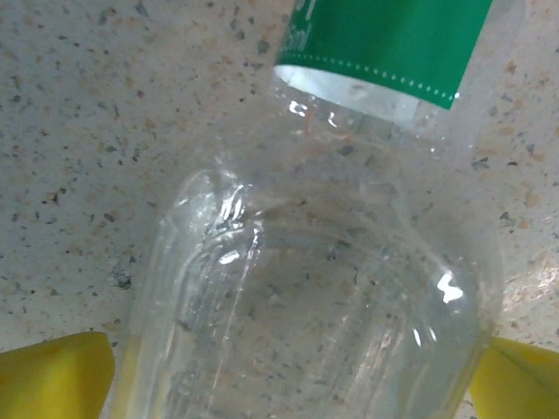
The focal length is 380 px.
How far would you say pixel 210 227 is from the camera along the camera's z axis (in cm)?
11.3

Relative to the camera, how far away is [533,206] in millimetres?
98

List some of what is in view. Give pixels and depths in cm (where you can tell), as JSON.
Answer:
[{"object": "green label", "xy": [387, 35]}, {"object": "speckled desk", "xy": [70, 129], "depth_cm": 11.4}]

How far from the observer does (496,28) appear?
0.092 m

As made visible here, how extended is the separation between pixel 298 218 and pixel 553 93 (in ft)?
0.236

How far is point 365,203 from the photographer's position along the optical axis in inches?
4.11

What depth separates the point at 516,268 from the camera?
102 mm

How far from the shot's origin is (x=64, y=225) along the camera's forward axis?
12.0 centimetres

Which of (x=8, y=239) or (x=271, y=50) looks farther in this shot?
(x=8, y=239)

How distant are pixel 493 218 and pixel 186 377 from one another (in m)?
0.106

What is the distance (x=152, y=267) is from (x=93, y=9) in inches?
3.02

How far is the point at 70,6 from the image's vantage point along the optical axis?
107mm

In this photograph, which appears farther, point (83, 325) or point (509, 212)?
point (83, 325)

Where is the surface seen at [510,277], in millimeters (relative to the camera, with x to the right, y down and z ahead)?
(64, 19, 102)

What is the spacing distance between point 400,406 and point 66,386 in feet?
0.305

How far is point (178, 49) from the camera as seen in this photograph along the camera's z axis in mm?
105

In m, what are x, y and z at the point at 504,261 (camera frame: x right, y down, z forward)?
(0.062, 0.014, 0.102)
